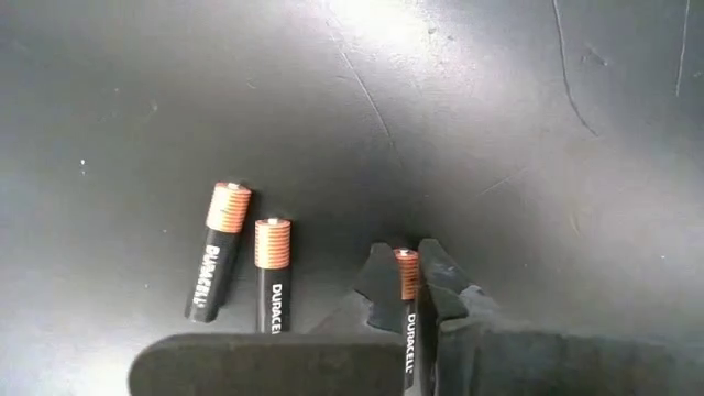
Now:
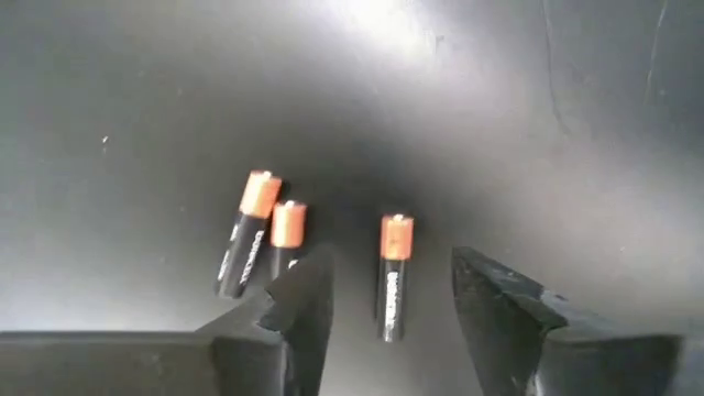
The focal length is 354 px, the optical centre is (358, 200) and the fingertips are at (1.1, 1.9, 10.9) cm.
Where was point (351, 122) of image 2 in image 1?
[337, 128]
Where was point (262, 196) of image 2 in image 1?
[230, 209]
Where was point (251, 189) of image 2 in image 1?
[217, 202]
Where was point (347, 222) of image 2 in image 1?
[337, 238]
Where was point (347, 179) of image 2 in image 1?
[334, 190]
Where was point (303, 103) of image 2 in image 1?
[282, 110]
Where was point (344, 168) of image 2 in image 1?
[331, 178]
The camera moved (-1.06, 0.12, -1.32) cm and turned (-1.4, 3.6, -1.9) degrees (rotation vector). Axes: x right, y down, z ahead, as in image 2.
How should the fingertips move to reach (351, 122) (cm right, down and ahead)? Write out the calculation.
In image 1: (337, 128)
Lens distortion: small
Without the rotation = (337, 128) rotated by (1.4, -3.6, 1.9) degrees = (317, 117)
Shift in x = 317 - 351 = -34 px
Pixels from centre = 317 - 358 = -41 px
Depth = (focal length * move right - pixels from centre * move ahead) / shift = (354 * (-1.06) - (-41) * (-1.32)) / (-34) = (-375.24 - 54.12) / (-34) = -429.36 / (-34) = 12.6 cm
Right of the camera = (x - centre x) * depth / focal length = (351 - 358) * 12.6 / 354 = -0.2 cm
Down from the camera = (y - centre y) * depth / focal length = (122 - 200) * 12.6 / 354 = -2.8 cm
Offset = (right, down, depth) - fingertips = (-0.2, -2.8, 12.6) - (1.1, 1.9, 10.9) = (-1.3, -4.7, 1.7) cm
Is that point where the fingertips would close? no
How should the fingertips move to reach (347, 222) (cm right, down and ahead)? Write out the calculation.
In image 1: (337, 238)
Lens distortion: small
Without the rotation = (337, 238) rotated by (1.4, -3.6, 1.9) degrees = (314, 228)
Shift in x = 314 - 347 = -33 px
Pixels from centre = 314 - 358 = -44 px
Depth = (focal length * move right - pixels from centre * move ahead) / shift = (354 * (-1.06) - (-44) * (-1.32)) / (-33) = (-375.24 - 58.08) / (-33) = -433.32 / (-33) = 13.1 cm
Right of the camera = (x - centre x) * depth / focal length = (347 - 358) * 13.1 / 354 = -0.4 cm
Down from the camera = (y - centre y) * depth / focal length = (222 - 200) * 13.1 / 354 = 0.8 cm
Offset = (right, down, depth) - fingertips = (-0.4, 0.8, 13.1) - (1.1, 1.9, 10.9) = (-1.5, -1.1, 2.2) cm
Is that point where the fingertips would close? no
